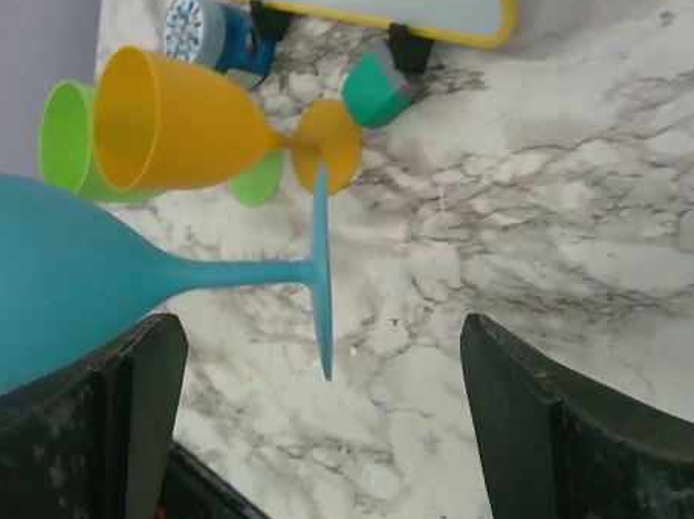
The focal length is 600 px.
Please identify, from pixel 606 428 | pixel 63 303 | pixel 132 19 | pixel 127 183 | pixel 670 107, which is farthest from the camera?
pixel 132 19

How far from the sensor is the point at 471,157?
1.246ft

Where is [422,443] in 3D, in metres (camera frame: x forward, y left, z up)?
(0.411, -0.052, -0.126)

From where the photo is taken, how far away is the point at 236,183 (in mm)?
538

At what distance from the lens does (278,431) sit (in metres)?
0.51

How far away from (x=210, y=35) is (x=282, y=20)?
0.06 metres

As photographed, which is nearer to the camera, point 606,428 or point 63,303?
point 606,428

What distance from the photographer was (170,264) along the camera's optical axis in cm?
20.2

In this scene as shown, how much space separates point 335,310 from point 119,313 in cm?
27.6

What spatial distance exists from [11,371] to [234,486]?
0.41 meters

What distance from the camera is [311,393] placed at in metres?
0.48

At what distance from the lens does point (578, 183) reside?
1.098 feet

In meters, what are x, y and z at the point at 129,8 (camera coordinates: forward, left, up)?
(0.671, 0.248, 0.286)

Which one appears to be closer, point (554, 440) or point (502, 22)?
point (554, 440)

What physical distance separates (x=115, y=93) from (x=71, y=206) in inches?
8.07

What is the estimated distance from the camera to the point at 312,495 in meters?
0.48

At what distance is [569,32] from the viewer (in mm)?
336

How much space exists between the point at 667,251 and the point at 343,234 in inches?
8.86

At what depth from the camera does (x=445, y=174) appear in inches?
15.49

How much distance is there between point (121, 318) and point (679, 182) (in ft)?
0.88

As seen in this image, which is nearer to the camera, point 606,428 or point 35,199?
point 606,428

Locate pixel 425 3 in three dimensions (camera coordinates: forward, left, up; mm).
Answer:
(344, -46, 148)

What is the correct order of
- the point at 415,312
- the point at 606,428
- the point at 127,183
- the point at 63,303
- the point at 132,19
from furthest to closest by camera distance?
the point at 132,19 → the point at 415,312 → the point at 127,183 → the point at 63,303 → the point at 606,428
